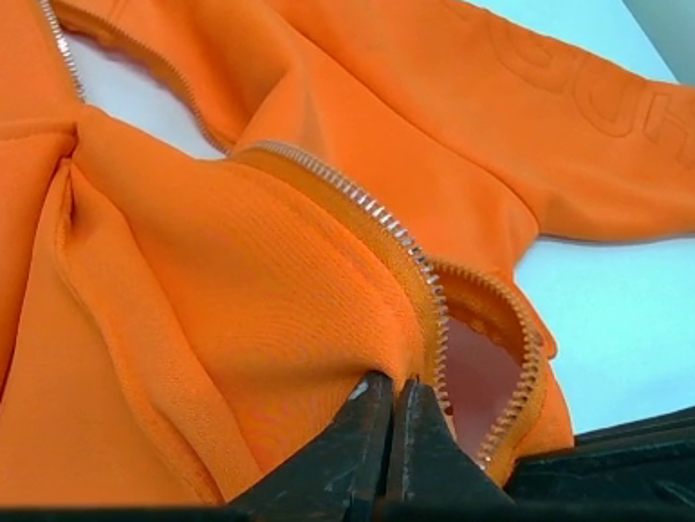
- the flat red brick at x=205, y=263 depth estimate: Flat red brick not visible
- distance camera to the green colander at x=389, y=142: No green colander visible
- farther object (the surface at x=508, y=130 | the surface at x=502, y=224): The surface at x=508, y=130
- farther one between the surface at x=222, y=434 and the surface at x=564, y=261: The surface at x=564, y=261
